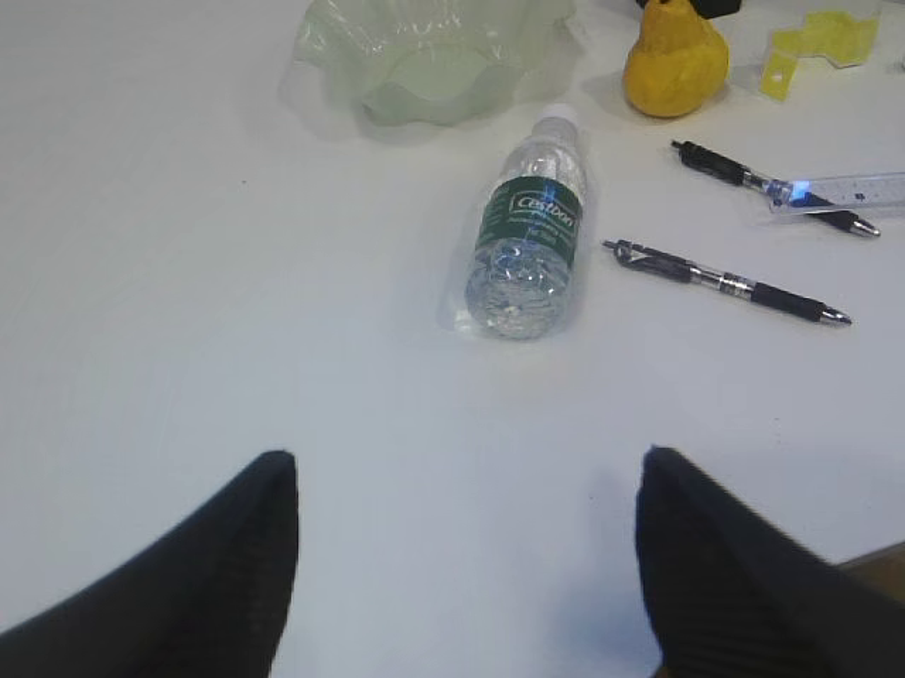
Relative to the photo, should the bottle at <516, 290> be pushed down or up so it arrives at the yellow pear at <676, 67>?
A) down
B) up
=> B)
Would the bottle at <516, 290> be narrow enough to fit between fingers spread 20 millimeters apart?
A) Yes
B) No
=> B)
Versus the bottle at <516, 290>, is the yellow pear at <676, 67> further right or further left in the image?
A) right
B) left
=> A)
